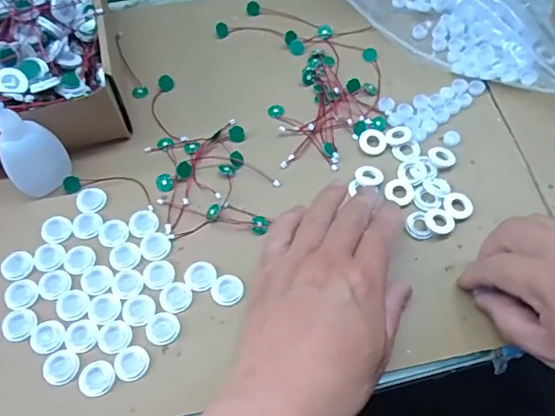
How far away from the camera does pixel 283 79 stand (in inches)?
18.95

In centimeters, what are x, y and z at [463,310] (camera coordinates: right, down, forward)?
(13.5, 7.4, 36.1)

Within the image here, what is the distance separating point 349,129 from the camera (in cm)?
44.4

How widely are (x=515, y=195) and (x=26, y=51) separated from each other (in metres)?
0.40

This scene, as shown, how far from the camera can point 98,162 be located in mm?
439

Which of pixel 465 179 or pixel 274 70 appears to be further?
pixel 274 70

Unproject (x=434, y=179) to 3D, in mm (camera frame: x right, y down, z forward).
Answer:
(129, -24, 411)

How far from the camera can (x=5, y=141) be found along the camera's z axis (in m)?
0.38

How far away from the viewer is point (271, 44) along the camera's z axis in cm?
50.7

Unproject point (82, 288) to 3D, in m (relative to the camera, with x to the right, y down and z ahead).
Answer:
(-0.143, 0.059, 0.377)

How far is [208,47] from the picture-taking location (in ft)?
1.66

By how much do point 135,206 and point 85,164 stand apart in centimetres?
6.4

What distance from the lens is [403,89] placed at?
0.47 metres

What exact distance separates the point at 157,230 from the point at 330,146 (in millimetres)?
160

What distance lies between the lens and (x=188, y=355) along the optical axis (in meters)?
0.35

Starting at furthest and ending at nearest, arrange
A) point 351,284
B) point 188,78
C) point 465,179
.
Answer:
point 188,78 > point 465,179 > point 351,284

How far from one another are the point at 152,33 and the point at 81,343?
31.2 cm

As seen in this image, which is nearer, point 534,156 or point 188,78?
point 534,156

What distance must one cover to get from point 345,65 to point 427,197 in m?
0.16

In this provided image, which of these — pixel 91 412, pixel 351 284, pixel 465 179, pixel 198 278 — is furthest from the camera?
pixel 465 179

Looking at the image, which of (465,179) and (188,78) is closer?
(465,179)

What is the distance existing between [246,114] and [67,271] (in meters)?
0.20

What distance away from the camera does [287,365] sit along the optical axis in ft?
0.89
